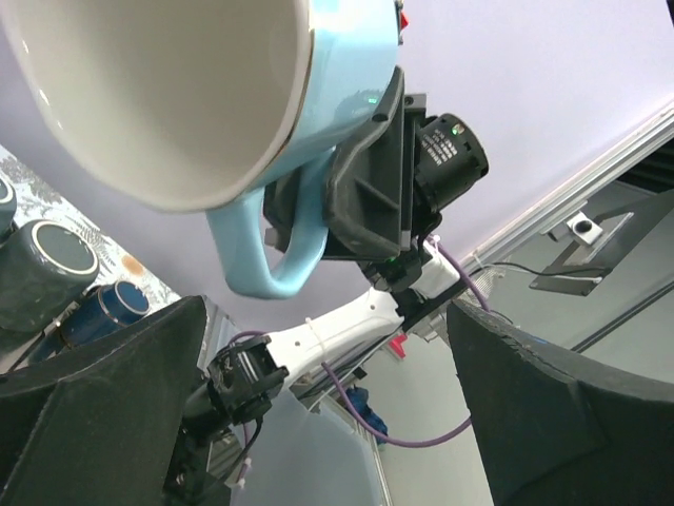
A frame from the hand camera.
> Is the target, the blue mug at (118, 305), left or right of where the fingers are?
left
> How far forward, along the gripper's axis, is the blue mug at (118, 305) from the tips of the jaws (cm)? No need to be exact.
approx. 17 cm
